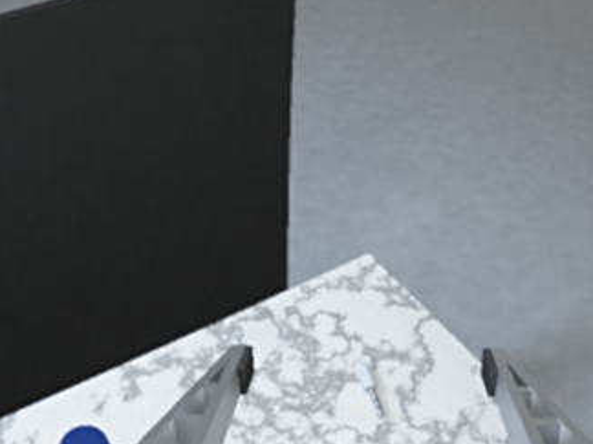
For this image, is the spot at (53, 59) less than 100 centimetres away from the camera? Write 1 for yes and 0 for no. 1
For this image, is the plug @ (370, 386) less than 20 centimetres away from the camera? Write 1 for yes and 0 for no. 0
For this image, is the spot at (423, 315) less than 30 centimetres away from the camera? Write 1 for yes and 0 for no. 0
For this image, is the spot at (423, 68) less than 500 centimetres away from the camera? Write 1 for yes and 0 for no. 1
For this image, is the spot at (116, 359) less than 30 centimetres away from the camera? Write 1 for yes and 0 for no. 0
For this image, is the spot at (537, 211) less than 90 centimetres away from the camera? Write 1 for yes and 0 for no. 0
